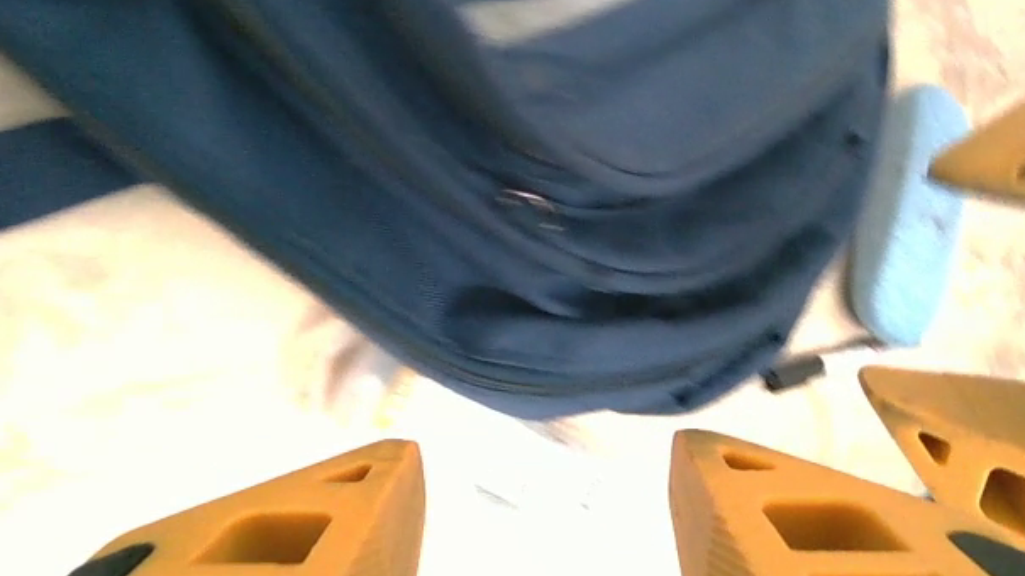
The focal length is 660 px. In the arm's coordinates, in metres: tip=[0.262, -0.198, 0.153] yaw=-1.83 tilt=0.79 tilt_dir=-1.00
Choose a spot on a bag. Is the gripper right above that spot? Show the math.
Bag: pixel (509, 72)
Where the gripper would land: (292, 362)
Error right in the image: about 0.018 m
Error up in the image: about 0.071 m
Image right, in the arm's axes = (cos(yaw), sin(yaw)) = (cos(-1.83), sin(-1.83)) = (-0.256, -0.967)
Image up, in the arm's axes = (-sin(yaw), cos(yaw)) = (0.967, -0.256)
Move = error right * image right + error up * image up = 0.018 * (-0.256, -0.967) + 0.071 * (0.967, -0.256) = (0.064, -0.036) m
New position = tip + move = (0.262, -0.198) + (0.064, -0.036) = (0.326, -0.234) m
Length of the move = sqrt(0.064^2 + (-0.036)^2) = 0.073 m
Lined up (within 0.02 m)? 0.073 >= 0.02, so no
